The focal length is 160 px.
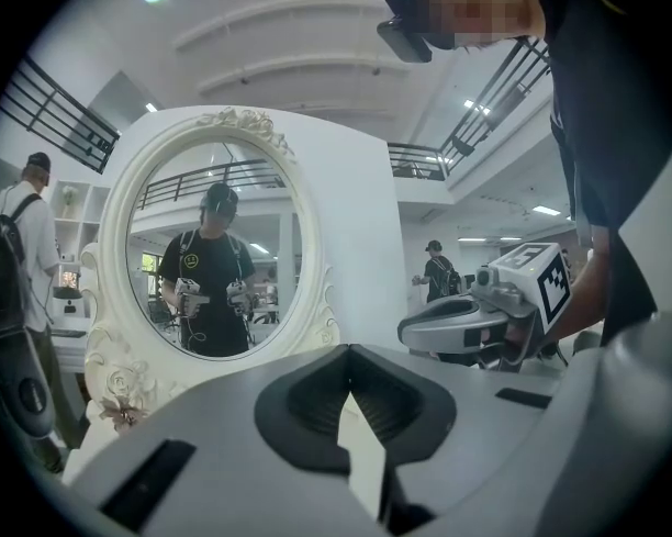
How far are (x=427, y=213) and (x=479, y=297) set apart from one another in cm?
394.4

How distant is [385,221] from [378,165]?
37.1 cm

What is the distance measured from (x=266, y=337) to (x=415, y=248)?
3872 mm

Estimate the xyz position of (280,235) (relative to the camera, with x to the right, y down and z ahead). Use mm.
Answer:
(-172, -102, 499)

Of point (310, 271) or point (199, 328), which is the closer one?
point (199, 328)

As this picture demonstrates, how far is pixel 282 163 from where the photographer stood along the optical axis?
0.456 meters

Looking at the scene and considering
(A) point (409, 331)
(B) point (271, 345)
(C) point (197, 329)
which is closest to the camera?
(A) point (409, 331)

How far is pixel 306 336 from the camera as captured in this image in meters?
0.454

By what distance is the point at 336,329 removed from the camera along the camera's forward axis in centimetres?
54.9

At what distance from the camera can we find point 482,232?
377.8 cm

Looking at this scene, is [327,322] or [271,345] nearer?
[271,345]

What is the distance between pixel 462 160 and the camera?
221.2 centimetres

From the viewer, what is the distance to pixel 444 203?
2.687 m

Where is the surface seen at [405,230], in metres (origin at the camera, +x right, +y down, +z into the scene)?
(1.618, -0.900, 3.627)

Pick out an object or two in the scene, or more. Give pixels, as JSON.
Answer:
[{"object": "oval mirror", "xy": [215, 246]}]

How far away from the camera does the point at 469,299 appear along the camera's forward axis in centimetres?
16.4

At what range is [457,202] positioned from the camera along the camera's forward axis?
263.4cm

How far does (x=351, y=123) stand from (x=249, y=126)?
15.920ft
